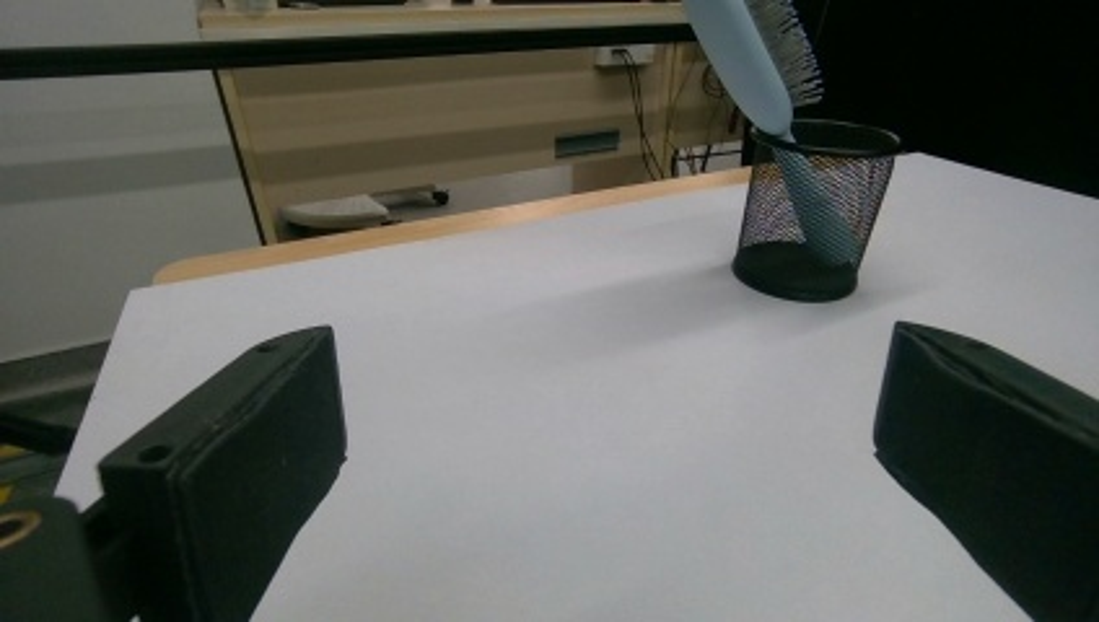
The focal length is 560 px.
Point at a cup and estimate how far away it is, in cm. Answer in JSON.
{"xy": [817, 185], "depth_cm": 32.7}
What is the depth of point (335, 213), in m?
1.955
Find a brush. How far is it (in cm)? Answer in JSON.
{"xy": [750, 32], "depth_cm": 28.5}
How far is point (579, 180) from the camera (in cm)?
221.3
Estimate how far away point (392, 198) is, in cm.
224.3
